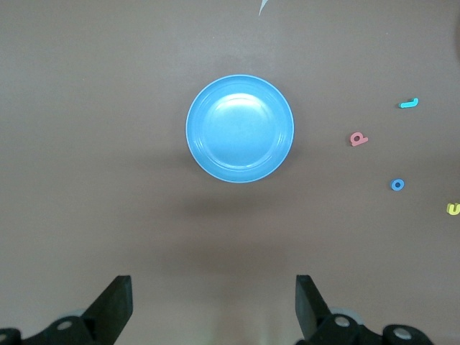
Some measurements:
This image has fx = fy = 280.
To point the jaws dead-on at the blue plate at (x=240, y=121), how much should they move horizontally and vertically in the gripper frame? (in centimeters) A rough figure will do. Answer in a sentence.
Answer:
It's 2 cm right and 13 cm up in the gripper's frame.
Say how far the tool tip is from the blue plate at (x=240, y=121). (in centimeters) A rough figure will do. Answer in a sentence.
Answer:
The blue plate is 39 cm away.
